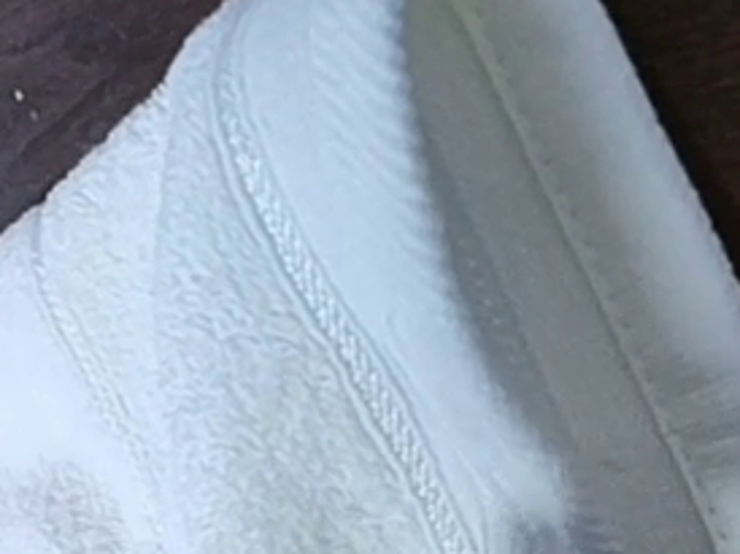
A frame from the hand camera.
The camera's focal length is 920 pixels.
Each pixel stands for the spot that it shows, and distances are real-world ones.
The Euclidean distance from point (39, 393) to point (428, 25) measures 12 cm.
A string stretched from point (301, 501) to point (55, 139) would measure 9 cm.
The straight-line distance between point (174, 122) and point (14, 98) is 8 cm.
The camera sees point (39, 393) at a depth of 17 cm.
